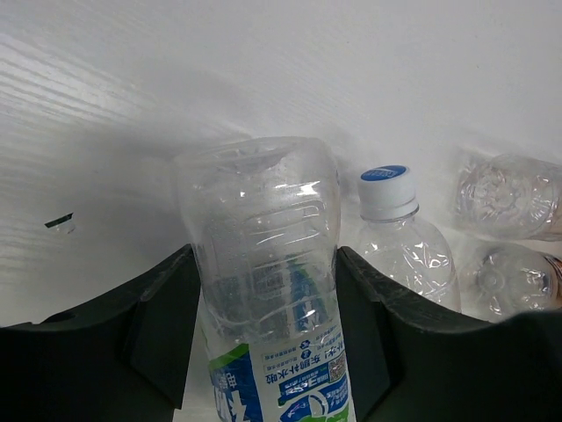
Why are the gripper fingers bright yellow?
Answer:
They aren't yellow; they're black.
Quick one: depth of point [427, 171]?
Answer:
0.250 m.
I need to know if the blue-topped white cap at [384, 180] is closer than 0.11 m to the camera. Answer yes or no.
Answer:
No.
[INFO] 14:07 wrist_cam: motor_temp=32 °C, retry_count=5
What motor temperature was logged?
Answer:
32 °C.
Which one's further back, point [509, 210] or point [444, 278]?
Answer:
Point [509, 210].
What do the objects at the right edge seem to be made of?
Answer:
Clear plastic.
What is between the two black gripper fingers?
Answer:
It is a clear bottle with a blue, white and green label.
